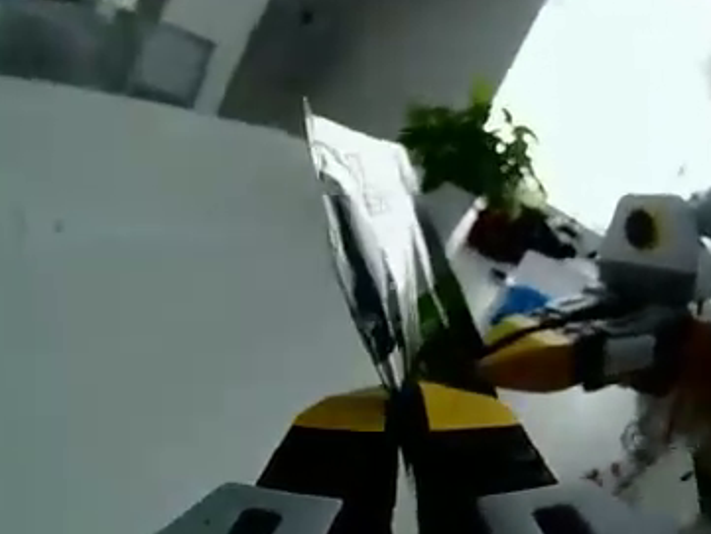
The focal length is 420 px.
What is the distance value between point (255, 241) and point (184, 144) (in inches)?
13.31

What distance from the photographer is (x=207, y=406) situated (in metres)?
0.291

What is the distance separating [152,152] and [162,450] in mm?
558

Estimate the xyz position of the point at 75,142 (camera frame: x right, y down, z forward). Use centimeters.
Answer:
(-44.1, -17.2, 52.2)

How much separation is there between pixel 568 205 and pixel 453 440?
7.684ft

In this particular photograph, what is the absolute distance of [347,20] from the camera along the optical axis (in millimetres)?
2602

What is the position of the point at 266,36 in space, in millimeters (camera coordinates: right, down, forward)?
(-753, -1820, 2942)

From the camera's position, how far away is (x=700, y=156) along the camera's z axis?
5.350ft

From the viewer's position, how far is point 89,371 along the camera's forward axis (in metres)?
0.256

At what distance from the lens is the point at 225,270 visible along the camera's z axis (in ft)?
1.509

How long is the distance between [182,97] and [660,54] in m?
2.544

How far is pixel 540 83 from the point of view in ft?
6.775

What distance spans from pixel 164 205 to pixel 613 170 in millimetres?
2214

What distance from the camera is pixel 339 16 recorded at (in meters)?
2.626

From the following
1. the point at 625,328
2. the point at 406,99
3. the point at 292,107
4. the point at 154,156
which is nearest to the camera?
the point at 625,328

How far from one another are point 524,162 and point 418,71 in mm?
1808

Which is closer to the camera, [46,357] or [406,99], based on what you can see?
[46,357]

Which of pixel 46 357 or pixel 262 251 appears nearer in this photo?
pixel 46 357

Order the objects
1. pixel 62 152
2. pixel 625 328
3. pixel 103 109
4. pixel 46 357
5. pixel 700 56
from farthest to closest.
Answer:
1. pixel 700 56
2. pixel 103 109
3. pixel 62 152
4. pixel 46 357
5. pixel 625 328

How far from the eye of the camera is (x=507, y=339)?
0.196m

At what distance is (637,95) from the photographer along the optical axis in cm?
177.9

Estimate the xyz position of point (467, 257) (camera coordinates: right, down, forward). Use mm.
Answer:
(255, -20, 928)

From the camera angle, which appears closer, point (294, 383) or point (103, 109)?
point (294, 383)
